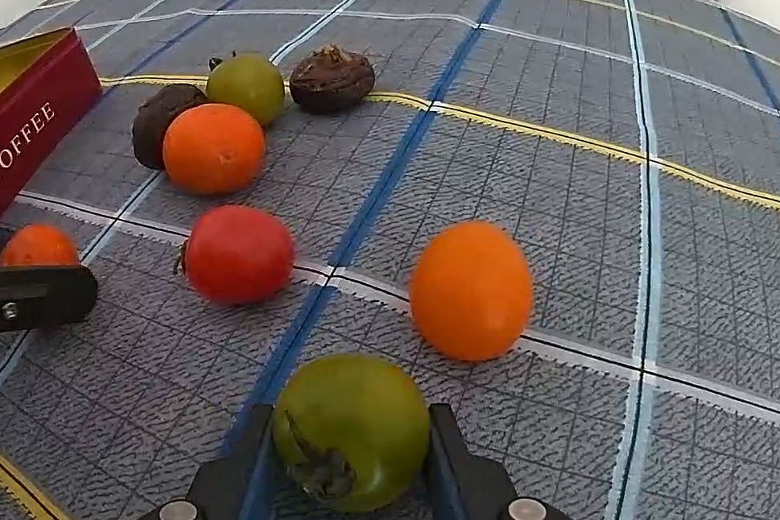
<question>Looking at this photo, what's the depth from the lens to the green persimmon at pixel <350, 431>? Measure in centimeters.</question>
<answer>9.6 cm.</answer>
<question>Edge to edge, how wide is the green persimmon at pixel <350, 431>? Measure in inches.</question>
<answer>1.3 in.</answer>
